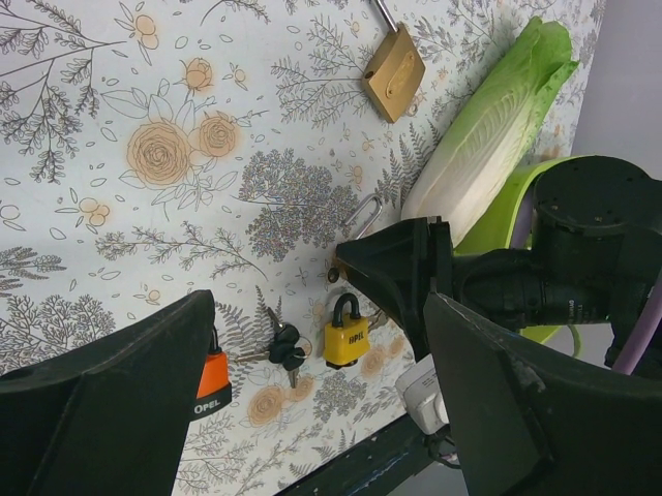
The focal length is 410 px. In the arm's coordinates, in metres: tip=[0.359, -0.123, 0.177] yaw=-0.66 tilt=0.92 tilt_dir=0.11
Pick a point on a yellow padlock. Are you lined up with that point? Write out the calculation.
Yellow padlock: pixel (345, 333)
Going straight down, the gripper lands at: (152, 228)
Offset right in the image ~ 0.154 m
Offset up in the image ~ -0.120 m
Image right, in the arm's axes = (cos(yaw), sin(yaw)) = (cos(-0.66), sin(-0.66)) = (0.790, -0.613)
Image up, in the arm's axes = (-sin(yaw), cos(yaw)) = (0.613, 0.790)
Move = offset right * image right + offset up * image up = 0.154 * (0.790, -0.613) + (-0.120) * (0.613, 0.790) = (0.048, -0.189) m
New position = tip + move = (0.359, -0.123) + (0.048, -0.189) = (0.407, -0.312) m
Length of the move = sqrt(0.048**2 + (-0.189)**2) = 0.195 m
Lined up (within 0.02 m)? 0.195 >= 0.02, so no
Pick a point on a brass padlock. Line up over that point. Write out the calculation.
Brass padlock: pixel (394, 72)
Going straight down, the gripper lands at: (152, 228)
Offset right in the image ~ 0.207 m
Offset up in the image ~ 0.108 m
Image right, in the arm's axes = (cos(yaw), sin(yaw)) = (cos(-0.66), sin(-0.66)) = (0.790, -0.613)
Image up, in the arm's axes = (-sin(yaw), cos(yaw)) = (0.613, 0.790)
Move = offset right * image right + offset up * image up = 0.207 * (0.790, -0.613) + 0.108 * (0.613, 0.790) = (0.230, -0.042) m
New position = tip + move = (0.359, -0.123) + (0.230, -0.042) = (0.589, -0.165) m
Length of the move = sqrt(0.230**2 + (-0.042)**2) = 0.234 m
Already lined up (within 0.02 m)? 0.234 >= 0.02, so no
